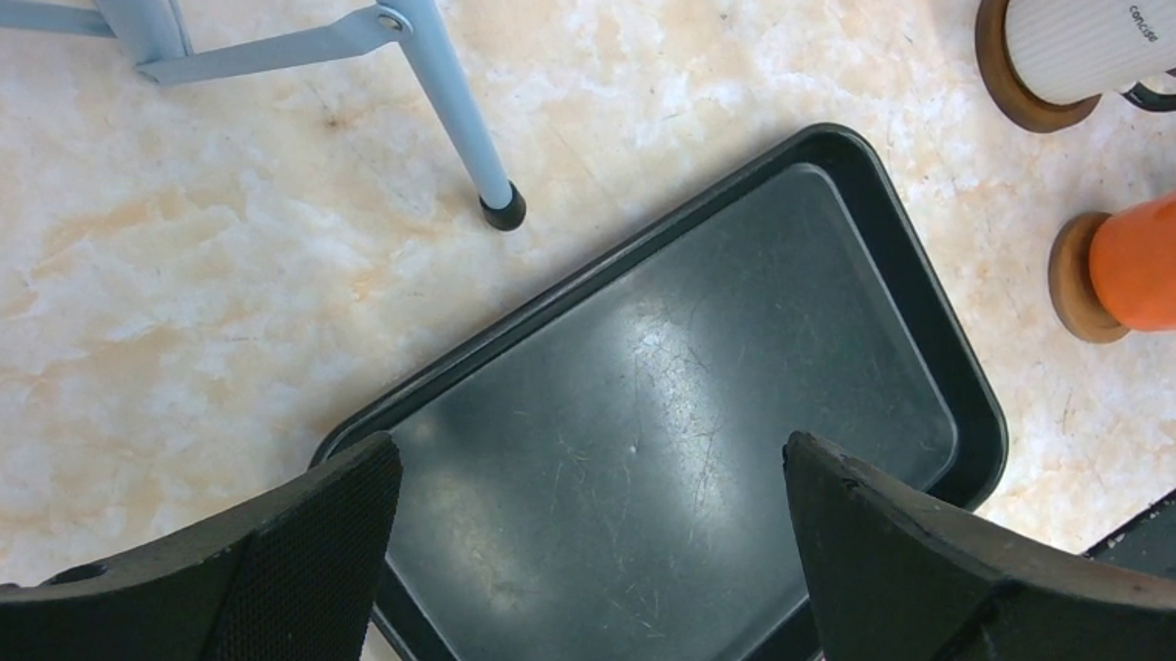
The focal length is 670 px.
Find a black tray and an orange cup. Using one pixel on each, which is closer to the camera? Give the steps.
Black tray: at (591, 607), depth ≈ 33.2 cm
Orange cup: at (1165, 243), depth ≈ 39.4 cm
Compare the depths: 33.2 < 39.4
Answer: black tray
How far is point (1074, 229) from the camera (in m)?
0.44
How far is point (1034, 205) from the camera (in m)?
0.44
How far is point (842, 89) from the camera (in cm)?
38.8
